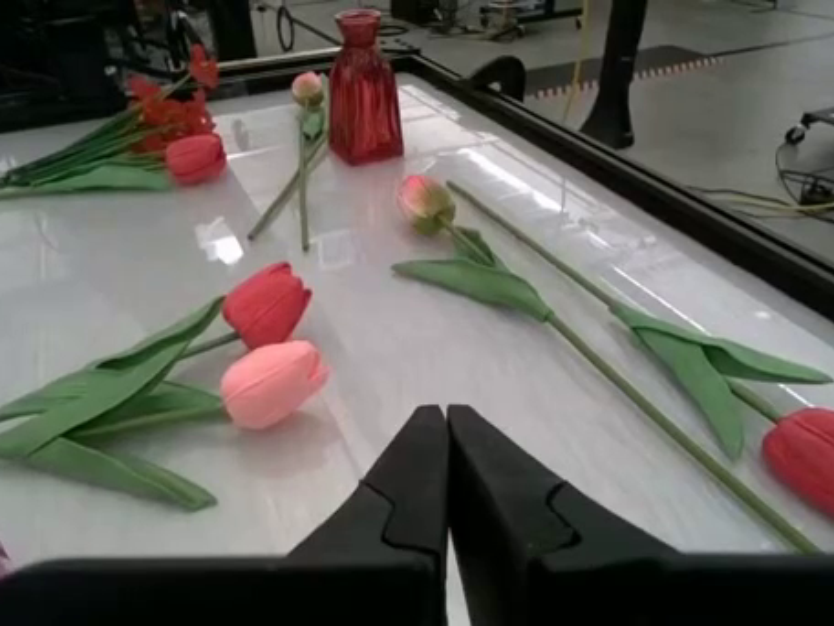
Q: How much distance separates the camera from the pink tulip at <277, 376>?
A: Approx. 25.1 centimeters.
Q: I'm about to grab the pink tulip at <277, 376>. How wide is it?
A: Approx. 3.0 centimeters.
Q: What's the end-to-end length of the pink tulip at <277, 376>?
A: Approx. 4.5 centimeters.
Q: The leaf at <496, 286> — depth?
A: Approx. 32.8 centimeters.
